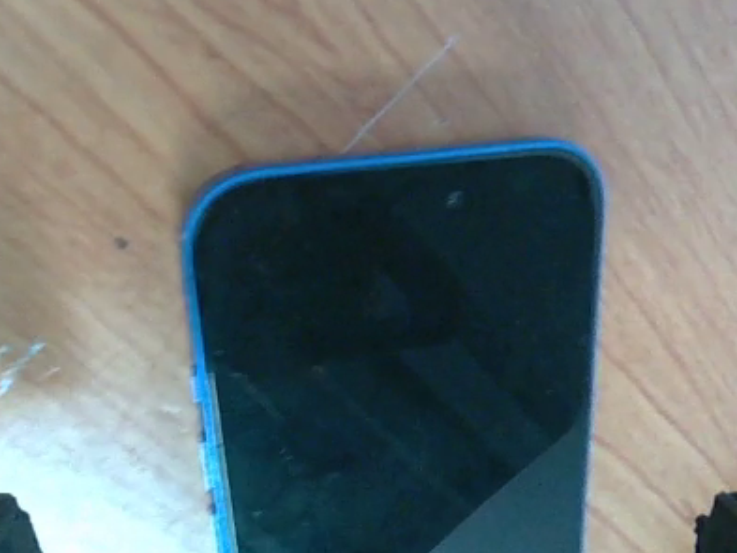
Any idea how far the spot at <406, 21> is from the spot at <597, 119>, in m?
The spot at <597, 119> lies at a distance from the spot at <406, 21> of about 0.04 m.
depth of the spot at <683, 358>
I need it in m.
From the viewpoint of this photo, the spot at <683, 358> is 0.16 m away.
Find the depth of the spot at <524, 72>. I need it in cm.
From where the picture was taken, the spot at <524, 72> is about 13 cm away.
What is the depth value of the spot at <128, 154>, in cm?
The spot at <128, 154> sits 11 cm from the camera.
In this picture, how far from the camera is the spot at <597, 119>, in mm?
The estimated depth of the spot at <597, 119> from the camera is 133 mm.
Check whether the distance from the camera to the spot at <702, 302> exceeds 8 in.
No.
